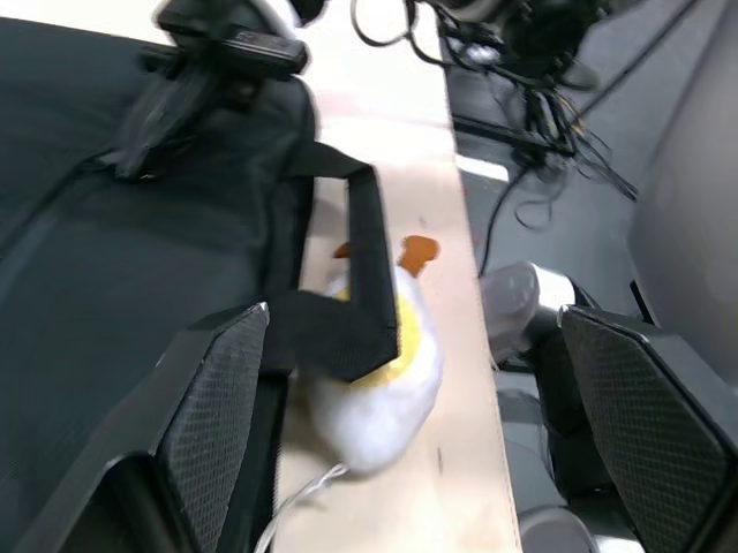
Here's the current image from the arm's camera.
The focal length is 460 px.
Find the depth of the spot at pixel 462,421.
8.0 in
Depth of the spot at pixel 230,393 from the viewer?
3.1 in
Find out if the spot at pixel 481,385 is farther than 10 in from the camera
no
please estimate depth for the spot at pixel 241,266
7.9 in
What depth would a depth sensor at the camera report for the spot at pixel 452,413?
8.1 in
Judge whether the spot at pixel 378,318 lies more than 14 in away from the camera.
no
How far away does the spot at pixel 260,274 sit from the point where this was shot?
8.1 in
